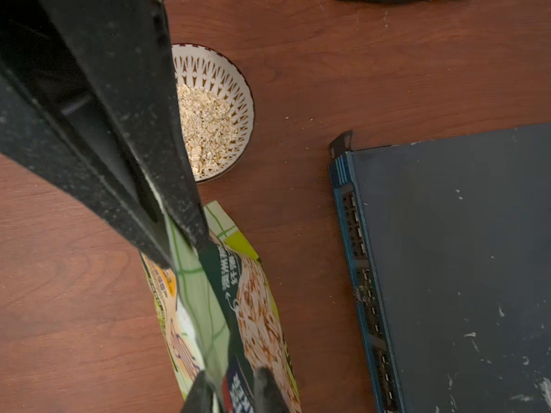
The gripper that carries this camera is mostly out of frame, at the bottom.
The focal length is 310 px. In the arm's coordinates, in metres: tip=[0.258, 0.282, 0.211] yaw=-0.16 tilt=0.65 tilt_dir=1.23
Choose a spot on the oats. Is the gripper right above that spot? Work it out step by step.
Oats: pixel (204, 128)
Going straight down, the gripper lands at: (209, 310)
Gap right in the image ≈ -0.009 m
Gap up in the image ≈ 0.152 m
Image right, in the arm's axes = (cos(yaw), sin(yaw)) = (cos(-0.16), sin(-0.16)) = (0.987, -0.159)
Image up, in the arm's axes = (-sin(yaw), cos(yaw)) = (0.159, 0.987)
Move = gap right · image right + gap up · image up = -0.009 · (0.987, -0.159) + 0.152 · (0.159, 0.987) = (0.015, 0.151) m
New position = tip + move = (0.258, 0.282) + (0.015, 0.151) = (0.273, 0.433) m
Distance to move = √(0.015² + 0.151²) = 0.152 m
Lined up (within 0.02 m)? 0.152 ≥ 0.02, so no
